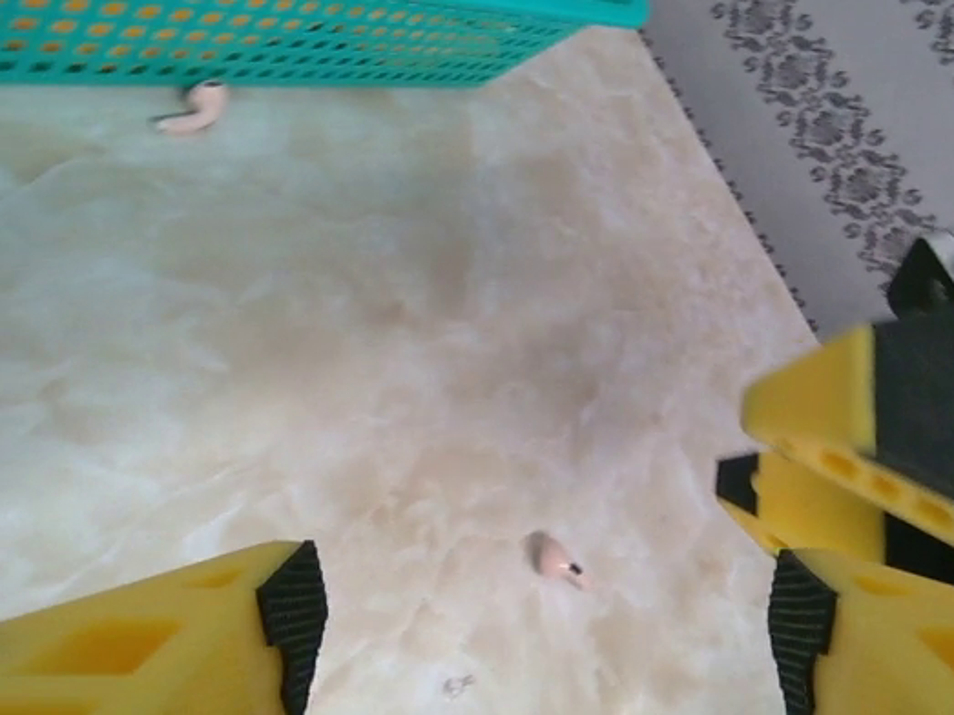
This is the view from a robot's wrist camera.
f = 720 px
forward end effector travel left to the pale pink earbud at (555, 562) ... 6.3 in
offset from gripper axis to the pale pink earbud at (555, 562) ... right: 0.1 in, then down: 6.1 in
